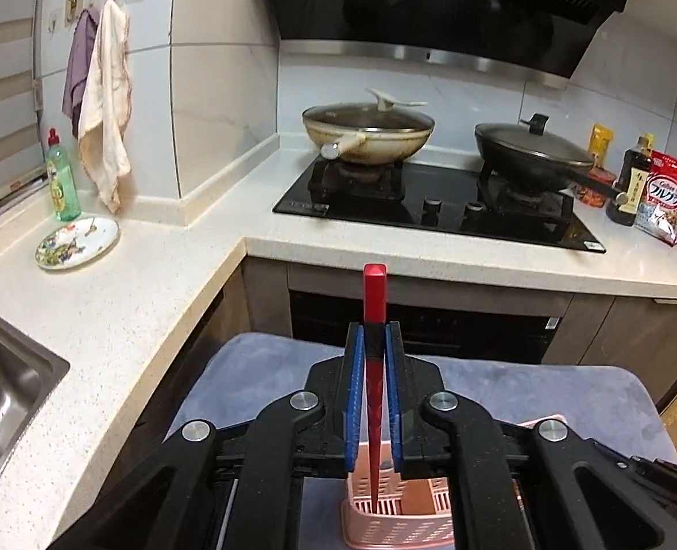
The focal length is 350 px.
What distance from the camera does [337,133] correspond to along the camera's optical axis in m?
0.699

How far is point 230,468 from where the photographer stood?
0.069m

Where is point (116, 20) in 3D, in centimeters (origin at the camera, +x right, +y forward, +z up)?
(-43.8, 43.5, 45.3)

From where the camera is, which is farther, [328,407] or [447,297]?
[447,297]

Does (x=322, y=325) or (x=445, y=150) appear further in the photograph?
(x=445, y=150)

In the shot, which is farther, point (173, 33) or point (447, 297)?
point (447, 297)

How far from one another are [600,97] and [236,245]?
46.97 inches

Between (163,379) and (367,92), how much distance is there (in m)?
0.968

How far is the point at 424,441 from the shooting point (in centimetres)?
7.2

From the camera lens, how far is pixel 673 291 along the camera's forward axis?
1.788 feet

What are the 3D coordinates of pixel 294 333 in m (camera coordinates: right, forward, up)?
(-0.103, 0.810, -0.136)

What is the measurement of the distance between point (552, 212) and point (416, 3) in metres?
0.656

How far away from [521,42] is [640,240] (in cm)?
65.4

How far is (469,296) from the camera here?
2.151 ft

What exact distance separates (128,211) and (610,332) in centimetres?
114.6

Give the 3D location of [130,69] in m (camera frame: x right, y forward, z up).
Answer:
(-0.413, 0.506, 0.373)

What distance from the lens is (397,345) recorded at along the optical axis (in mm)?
108

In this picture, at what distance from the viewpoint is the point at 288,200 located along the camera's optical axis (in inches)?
30.22

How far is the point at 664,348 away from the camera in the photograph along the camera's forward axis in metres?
0.658

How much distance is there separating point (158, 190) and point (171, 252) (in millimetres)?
152

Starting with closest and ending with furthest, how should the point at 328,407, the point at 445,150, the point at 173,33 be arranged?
the point at 328,407 < the point at 173,33 < the point at 445,150

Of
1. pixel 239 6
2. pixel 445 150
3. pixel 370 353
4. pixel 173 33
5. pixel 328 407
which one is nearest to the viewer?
pixel 328 407

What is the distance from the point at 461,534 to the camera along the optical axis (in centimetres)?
4.6
